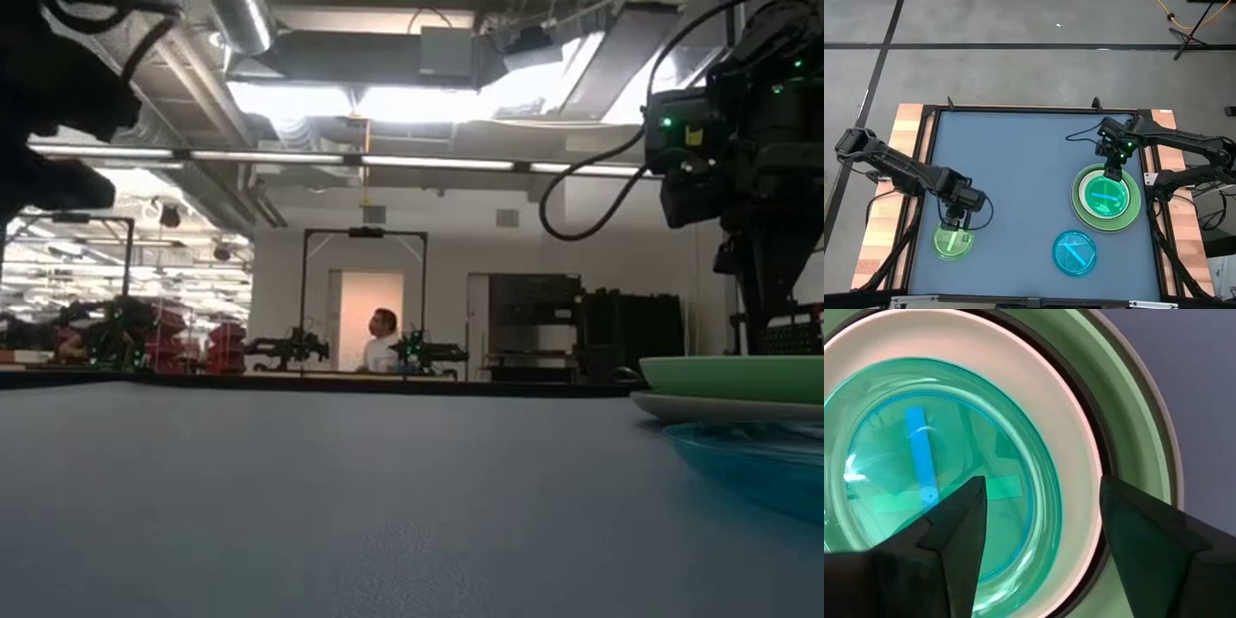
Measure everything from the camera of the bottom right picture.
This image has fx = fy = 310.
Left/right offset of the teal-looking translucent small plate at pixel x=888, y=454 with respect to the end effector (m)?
0.086m left
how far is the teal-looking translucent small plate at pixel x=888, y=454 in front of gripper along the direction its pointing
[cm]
7.8cm
